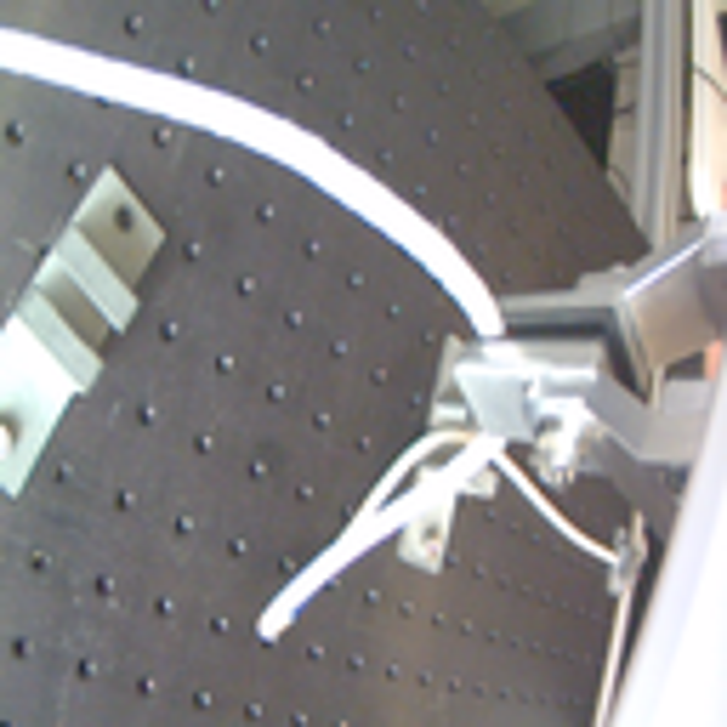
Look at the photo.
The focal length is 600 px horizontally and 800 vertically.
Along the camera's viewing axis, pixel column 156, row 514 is 22 centimetres out.
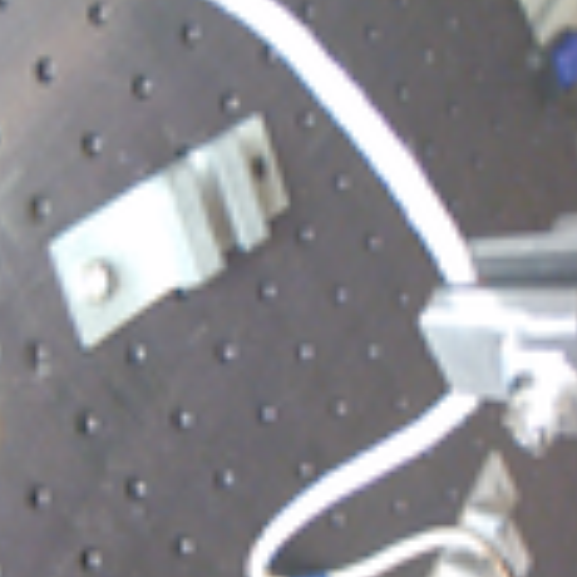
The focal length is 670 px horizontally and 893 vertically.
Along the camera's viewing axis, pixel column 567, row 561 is 37 centimetres out.
